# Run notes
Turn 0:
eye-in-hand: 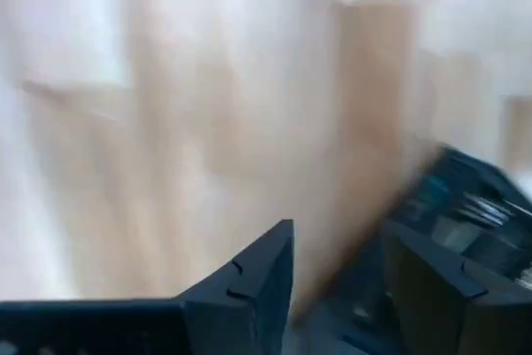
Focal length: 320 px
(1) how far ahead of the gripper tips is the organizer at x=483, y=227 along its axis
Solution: 0.048 meters
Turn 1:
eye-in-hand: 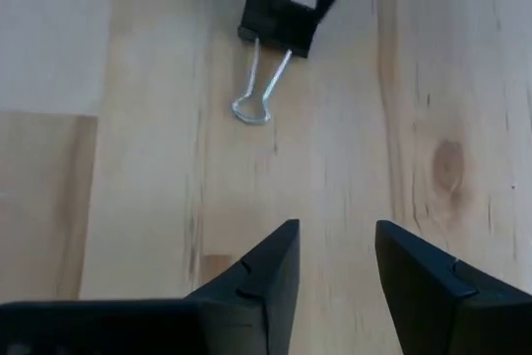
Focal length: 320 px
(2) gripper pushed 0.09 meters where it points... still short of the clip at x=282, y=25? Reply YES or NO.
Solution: NO
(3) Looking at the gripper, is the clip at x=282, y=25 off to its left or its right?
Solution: left
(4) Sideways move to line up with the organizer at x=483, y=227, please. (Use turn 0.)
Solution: 0.077 meters right
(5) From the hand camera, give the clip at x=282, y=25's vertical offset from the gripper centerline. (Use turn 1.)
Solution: 0.069 meters up
